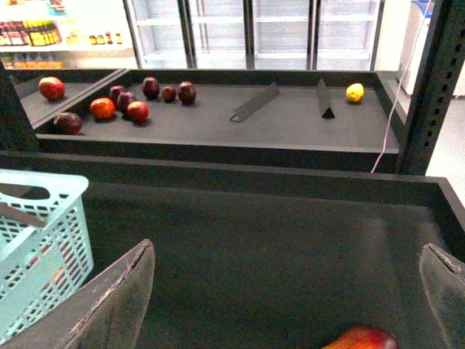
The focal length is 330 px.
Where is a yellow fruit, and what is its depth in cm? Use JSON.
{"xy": [354, 92], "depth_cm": 130.3}
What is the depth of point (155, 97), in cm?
142.3
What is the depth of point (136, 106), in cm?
119.3
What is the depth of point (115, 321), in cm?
7.5
